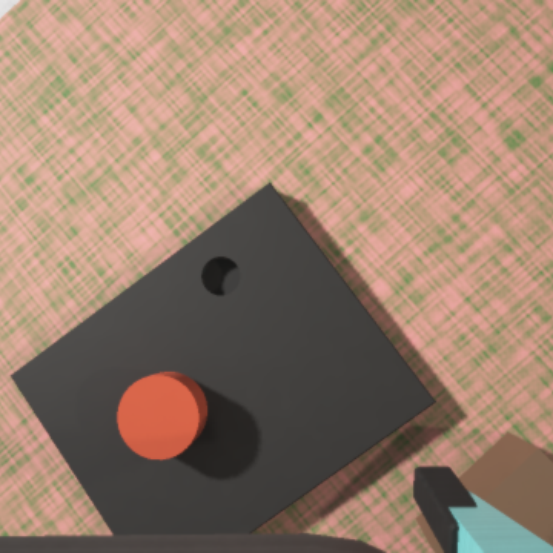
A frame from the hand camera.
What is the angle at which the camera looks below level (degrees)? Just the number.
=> 84
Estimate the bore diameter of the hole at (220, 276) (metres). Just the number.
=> 0.01
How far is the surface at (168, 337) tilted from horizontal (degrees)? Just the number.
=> 0
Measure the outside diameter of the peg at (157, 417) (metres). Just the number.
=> 0.02
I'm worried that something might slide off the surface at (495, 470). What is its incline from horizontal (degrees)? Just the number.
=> 90
